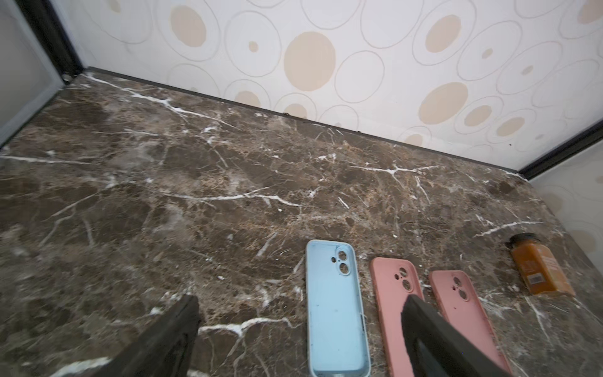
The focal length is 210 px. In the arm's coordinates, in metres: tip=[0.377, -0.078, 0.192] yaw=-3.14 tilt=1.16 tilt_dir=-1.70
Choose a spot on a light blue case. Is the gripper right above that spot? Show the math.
Light blue case: pixel (338, 343)
Going straight down, the gripper lands at: (248, 345)
Offset right in the picture: about 0.105 m
Offset up in the picture: about 0.003 m
Picture right, in the arm's axes = (cos(yaw), sin(yaw)) = (cos(-3.14), sin(-3.14)) = (-1.000, -0.002)
Picture up, in the arm's axes = (-sin(yaw), cos(yaw)) = (0.002, -1.000)
Move = offset right * picture right + offset up * picture up = 0.105 * (-1.000, -0.002) + 0.003 * (0.002, -1.000) = (-0.105, -0.003) m
Goal = tip + move = (0.377, -0.078) + (-0.105, -0.003) = (0.272, -0.081) m
Distance to move = sqrt((-0.105)^2 + (-0.003)^2) = 0.105 m
Lined up (within 0.02 m)? 0.105 >= 0.02, so no
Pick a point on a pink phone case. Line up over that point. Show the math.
Pink phone case: pixel (388, 272)
Going straight down, the gripper lands at: (248, 345)
Offset right in the picture: about 0.197 m
Offset up in the picture: about 0.087 m
Picture right, in the arm's axes = (cos(yaw), sin(yaw)) = (cos(-3.14), sin(-3.14)) = (-1.000, -0.002)
Picture up, in the arm's axes = (-sin(yaw), cos(yaw)) = (0.002, -1.000)
Move = offset right * picture right + offset up * picture up = 0.197 * (-1.000, -0.002) + 0.087 * (0.002, -1.000) = (-0.197, -0.087) m
Goal = tip + move = (0.377, -0.078) + (-0.197, -0.087) = (0.180, -0.165) m
Distance to move = sqrt((-0.197)^2 + (-0.087)^2) = 0.215 m
Lined up before moving (within 0.02 m)? 0.215 >= 0.02, so no
